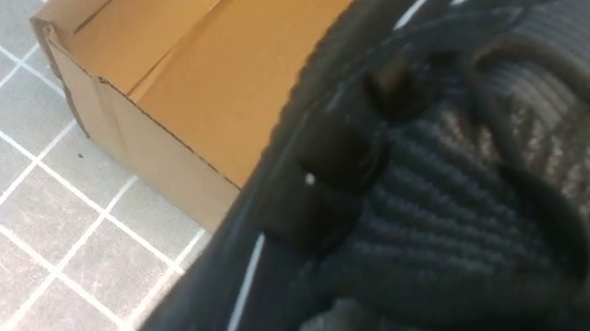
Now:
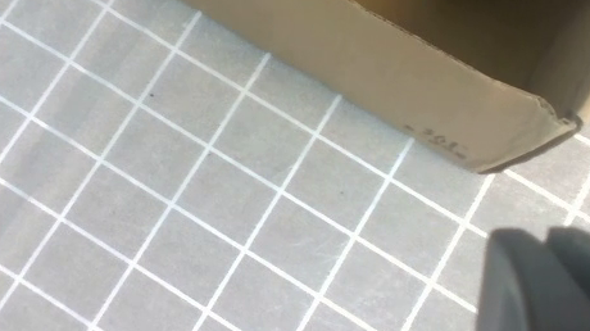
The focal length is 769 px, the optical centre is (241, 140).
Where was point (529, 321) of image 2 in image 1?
on the gripper
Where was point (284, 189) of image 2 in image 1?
out of view
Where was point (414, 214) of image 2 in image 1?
out of view
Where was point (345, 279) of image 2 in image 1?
out of view
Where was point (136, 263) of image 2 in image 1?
out of view
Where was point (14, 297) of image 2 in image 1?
out of view
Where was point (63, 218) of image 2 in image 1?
out of view
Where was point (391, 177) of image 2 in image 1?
out of view
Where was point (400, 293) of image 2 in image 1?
out of view
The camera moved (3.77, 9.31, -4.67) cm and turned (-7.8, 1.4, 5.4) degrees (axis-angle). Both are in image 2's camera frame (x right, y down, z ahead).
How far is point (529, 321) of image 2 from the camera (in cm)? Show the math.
Same point in image 1: it moves with the camera, so can't triangulate
Depth: about 9.2 cm
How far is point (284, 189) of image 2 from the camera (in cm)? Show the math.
Same point in image 1: out of view, so can't triangulate
Depth: about 43.8 cm
